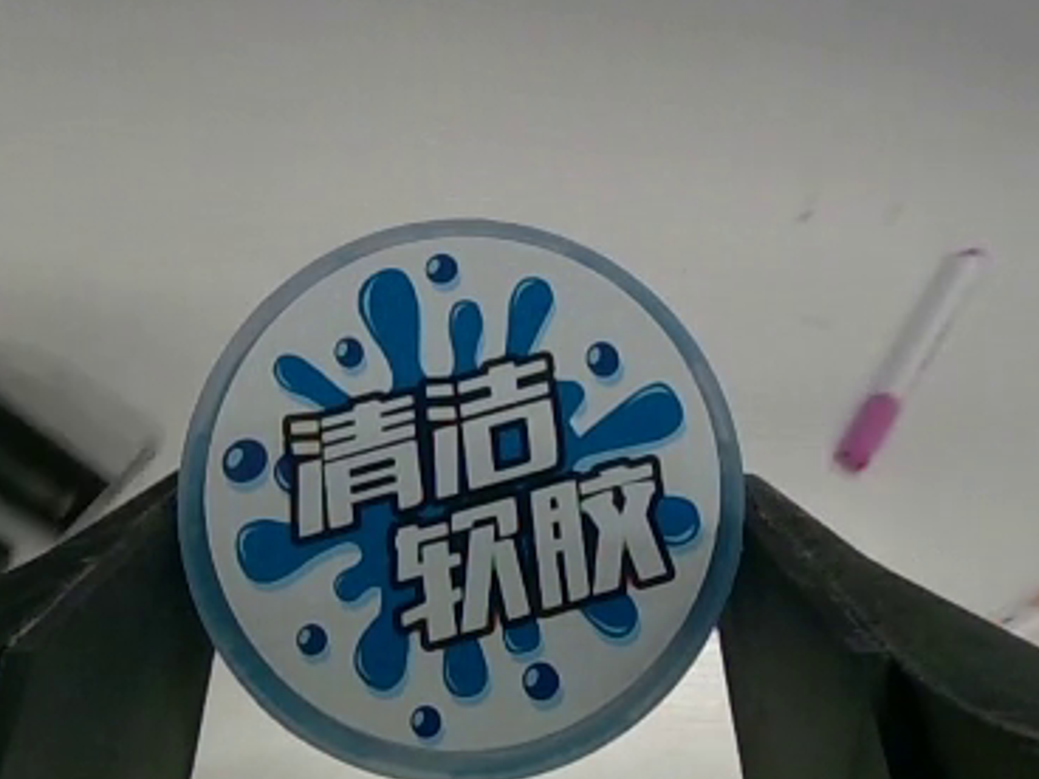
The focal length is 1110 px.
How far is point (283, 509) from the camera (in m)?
0.121
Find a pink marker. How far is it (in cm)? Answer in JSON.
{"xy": [910, 357], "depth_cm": 43.1}
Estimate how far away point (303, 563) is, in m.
0.119
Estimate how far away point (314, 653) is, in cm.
11.7
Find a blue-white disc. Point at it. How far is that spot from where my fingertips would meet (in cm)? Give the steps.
Where the fingertips would meet: pixel (469, 495), depth ≈ 14.9 cm
Blue-white disc: pixel (464, 472), depth ≈ 12.2 cm
Ahead = object depth - fingertip depth = 12.2 - 14.9 = -2.7 cm
Right of the fingertips ≈ 0.0 cm
Down from the fingertips ≈ -0.5 cm
Distance = sqrt(ahead^2 + right^2 + down^2) = sqrt((-2.7)^2 + 0.0^2 + (-0.5)^2) = 2.7 cm
